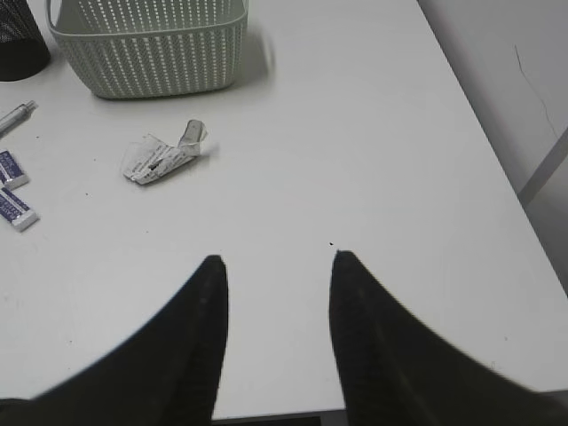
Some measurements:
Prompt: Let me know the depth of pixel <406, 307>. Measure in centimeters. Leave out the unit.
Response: 35.5

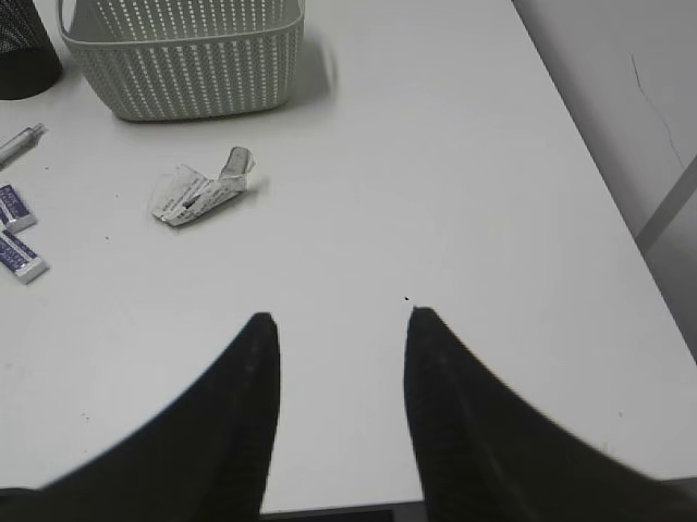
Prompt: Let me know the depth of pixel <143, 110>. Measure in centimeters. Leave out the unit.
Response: 48.9

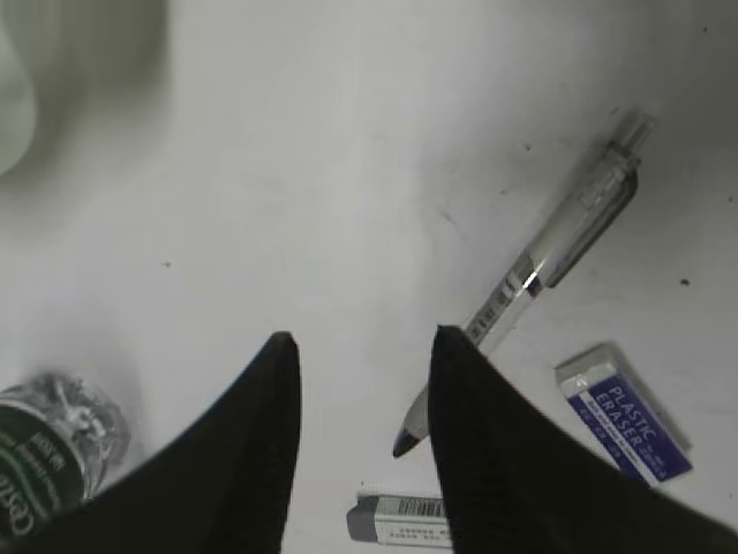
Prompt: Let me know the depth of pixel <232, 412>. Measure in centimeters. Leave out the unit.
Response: 8.5

